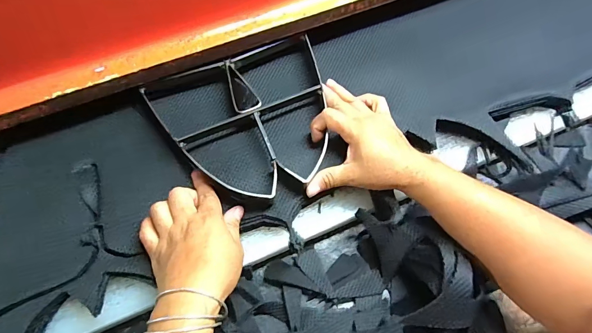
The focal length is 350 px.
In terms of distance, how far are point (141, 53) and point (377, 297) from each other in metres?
0.390

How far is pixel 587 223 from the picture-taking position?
0.446m

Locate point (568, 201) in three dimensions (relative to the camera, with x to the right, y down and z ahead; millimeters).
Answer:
(343, 44, 437)

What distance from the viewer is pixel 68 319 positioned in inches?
14.47

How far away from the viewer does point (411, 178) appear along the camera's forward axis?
361mm

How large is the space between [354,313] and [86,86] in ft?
1.262

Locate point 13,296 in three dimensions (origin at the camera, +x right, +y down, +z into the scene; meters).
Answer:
(-0.287, 0.132, 0.353)

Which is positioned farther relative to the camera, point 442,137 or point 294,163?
point 442,137

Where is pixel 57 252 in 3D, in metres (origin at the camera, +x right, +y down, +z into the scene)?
(-0.250, 0.090, 0.363)

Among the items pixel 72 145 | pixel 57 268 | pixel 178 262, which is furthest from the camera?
pixel 72 145

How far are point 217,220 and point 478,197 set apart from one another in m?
0.261

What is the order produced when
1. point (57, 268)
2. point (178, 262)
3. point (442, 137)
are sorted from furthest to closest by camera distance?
1. point (442, 137)
2. point (57, 268)
3. point (178, 262)

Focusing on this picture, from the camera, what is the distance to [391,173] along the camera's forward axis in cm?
36.5

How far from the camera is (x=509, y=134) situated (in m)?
0.489

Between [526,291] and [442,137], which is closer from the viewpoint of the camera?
[526,291]

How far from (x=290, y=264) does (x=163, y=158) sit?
0.197 meters

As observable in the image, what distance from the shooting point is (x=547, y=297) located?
310 millimetres

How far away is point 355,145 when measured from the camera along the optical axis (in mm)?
377

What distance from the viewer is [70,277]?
1.176 feet

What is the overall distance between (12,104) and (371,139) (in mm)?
375

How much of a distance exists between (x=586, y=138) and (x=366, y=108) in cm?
35.8

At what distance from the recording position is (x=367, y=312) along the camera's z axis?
15.45 inches

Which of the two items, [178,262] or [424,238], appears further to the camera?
[424,238]
